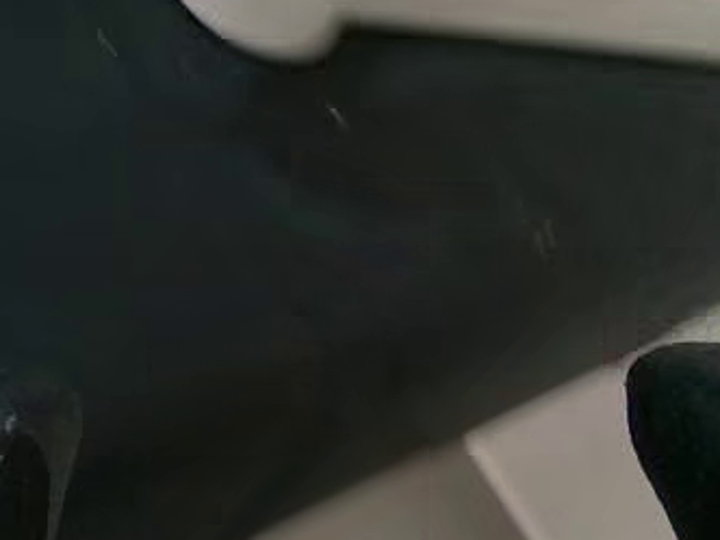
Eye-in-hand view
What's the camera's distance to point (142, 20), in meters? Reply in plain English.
The camera is separated from point (142, 20) by 0.241m.
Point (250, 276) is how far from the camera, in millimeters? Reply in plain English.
Point (250, 276) sits 213mm from the camera.
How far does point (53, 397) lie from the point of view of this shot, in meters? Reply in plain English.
The distance from the camera to point (53, 397) is 0.093m.
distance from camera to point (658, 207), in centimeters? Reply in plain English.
The depth of point (658, 207) is 36.4cm.
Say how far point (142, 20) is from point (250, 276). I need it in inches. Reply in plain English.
The actual distance between point (142, 20) and point (250, 276) is close to 3.3in.
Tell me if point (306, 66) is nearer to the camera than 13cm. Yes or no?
no
